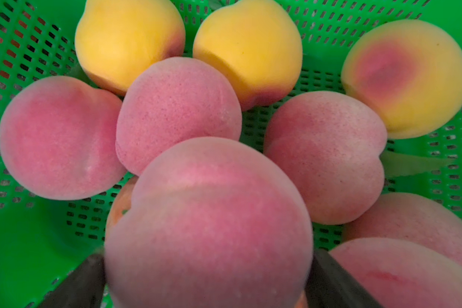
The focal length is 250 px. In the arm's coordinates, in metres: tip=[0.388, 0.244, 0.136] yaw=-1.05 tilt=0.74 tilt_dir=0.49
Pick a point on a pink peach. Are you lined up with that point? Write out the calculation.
Pink peach: at (207, 229)
Where the gripper would land, going straight down: (209, 264)
Gap right in the image ≈ -0.001 m
Gap up in the image ≈ 0.014 m
Image right, in the arm's axes = (cos(yaw), sin(yaw)) = (cos(-1.05), sin(-1.05)) = (0.498, -0.867)
Image up, in the arm's axes = (-sin(yaw), cos(yaw)) = (0.867, 0.498)
Move = gap right × image right + gap up × image up = -0.001 × (0.498, -0.867) + 0.014 × (0.867, 0.498) = (0.012, 0.008) m
Goal = tip + move = (0.388, 0.244) + (0.012, 0.008) = (0.400, 0.252) m
Length of the move = √(0.012² + 0.008²) = 0.014 m
Lined up (within 0.02 m)? 0.014 < 0.02, so yes
